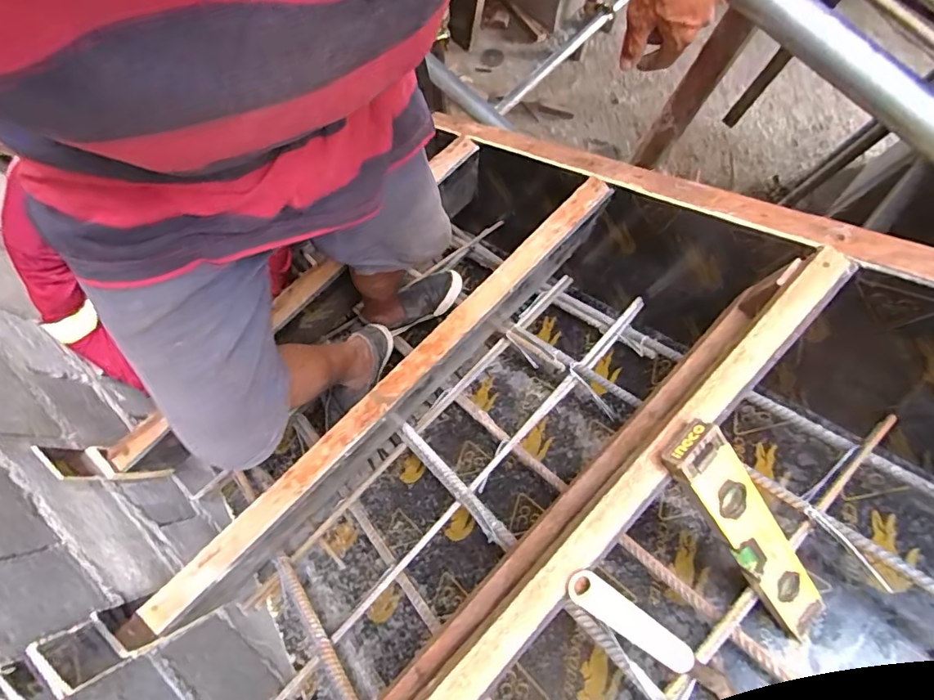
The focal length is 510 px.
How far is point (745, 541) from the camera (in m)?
0.58
